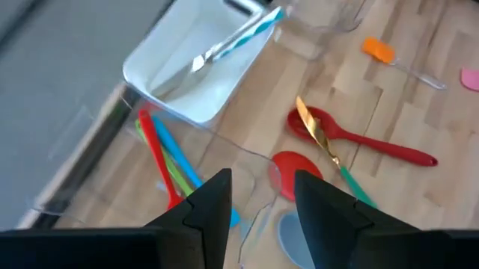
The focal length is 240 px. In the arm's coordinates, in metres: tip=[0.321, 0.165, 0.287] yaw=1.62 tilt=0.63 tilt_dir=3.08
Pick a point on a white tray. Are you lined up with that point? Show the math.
White tray: at (196, 71)
Where the gripper would land, going straight down: (234, 198)
Error right in the picture ≈ -0.065 m
Error up in the picture ≈ 0.194 m
Picture right, in the arm's axes = (cos(yaw), sin(yaw)) = (cos(1.62), sin(1.62)) = (-0.049, 0.999)
Picture up, in the arm's axes = (-sin(yaw), cos(yaw)) = (-0.999, -0.049)
Move = error right · picture right + error up · picture up = -0.065 · (-0.049, 0.999) + 0.194 · (-0.999, -0.049) = (-0.191, -0.074) m
New position = tip + move = (0.321, 0.165) + (-0.191, -0.074) = (0.130, 0.091) m
Distance to move = √((-0.191)² + (-0.074)²) = 0.205 m
Lined up (within 0.02 m)? 0.205 ≥ 0.02, so no
